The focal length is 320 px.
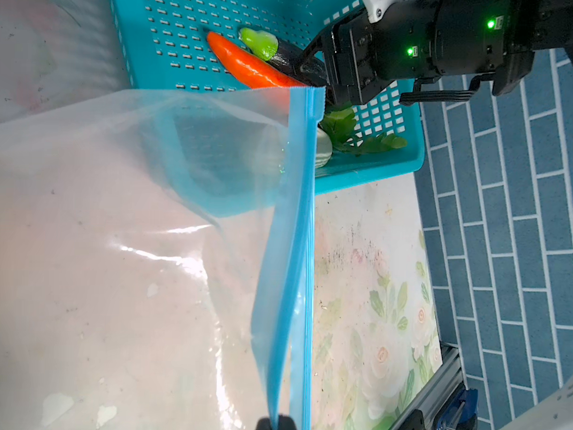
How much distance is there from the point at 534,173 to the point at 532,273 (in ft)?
0.553

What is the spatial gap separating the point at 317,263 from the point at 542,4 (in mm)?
296

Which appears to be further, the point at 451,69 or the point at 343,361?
the point at 343,361

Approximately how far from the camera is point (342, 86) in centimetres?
29.6

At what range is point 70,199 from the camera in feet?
0.768

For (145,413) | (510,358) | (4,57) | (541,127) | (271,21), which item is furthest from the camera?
(510,358)

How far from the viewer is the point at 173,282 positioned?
27.9 cm

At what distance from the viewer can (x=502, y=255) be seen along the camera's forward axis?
63.0 cm

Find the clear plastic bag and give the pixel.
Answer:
(126, 305)

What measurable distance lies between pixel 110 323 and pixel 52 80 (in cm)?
17.7

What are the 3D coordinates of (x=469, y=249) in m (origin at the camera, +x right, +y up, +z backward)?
(0.377, -0.073, -0.671)

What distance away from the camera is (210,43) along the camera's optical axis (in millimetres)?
324

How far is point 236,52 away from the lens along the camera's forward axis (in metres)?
0.321

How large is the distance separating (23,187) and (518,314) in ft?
2.551

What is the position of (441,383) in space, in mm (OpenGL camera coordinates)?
(313, -321, -628)

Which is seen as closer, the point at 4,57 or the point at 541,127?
the point at 4,57

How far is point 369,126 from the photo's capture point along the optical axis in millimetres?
432

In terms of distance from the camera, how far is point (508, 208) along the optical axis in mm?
616
